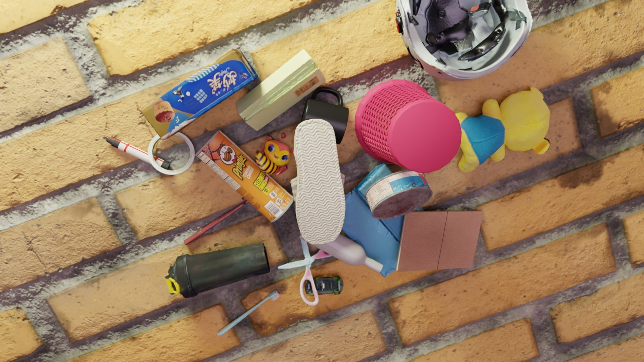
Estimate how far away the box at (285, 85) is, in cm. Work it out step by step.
Edges: (243, 120), (315, 63)
True size parallel to the image plane: about 18.8 cm
Apparent size = sqrt((315 - 243)^2 + (120 - 63)^2) = 92 px
Focal length: about 460 px
Distance from the camera = focal length * true size / apparent size = 460 * 18.8 / 92 = 94.0 cm
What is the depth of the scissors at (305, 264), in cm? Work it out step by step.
Edges: (330, 255), (300, 297)
True size parallel to the image plane: about 11.8 cm
Apparent size = sqrt((330 - 300)^2 + (297 - 255)^2) = 52 px
Distance from the camera = focal length * true size / apparent size = 460 * 11.8 / 52 = 104.4 cm
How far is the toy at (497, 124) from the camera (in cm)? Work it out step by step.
Edges: (461, 139), (549, 117)
True size parallel to the image plane: about 19.7 cm
Apparent size = sqrt((549 - 461)^2 + (139 - 117)^2) = 91 px
Distance from the camera = focal length * true size / apparent size = 460 * 19.7 / 91 = 99.6 cm
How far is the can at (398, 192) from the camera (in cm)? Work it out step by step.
Edges: (368, 206), (427, 182)
True size parallel to the image plane: about 12.9 cm
Apparent size = sqrt((427 - 368)^2 + (206 - 182)^2) = 64 px
Distance from the camera = focal length * true size / apparent size = 460 * 12.9 / 64 = 92.7 cm
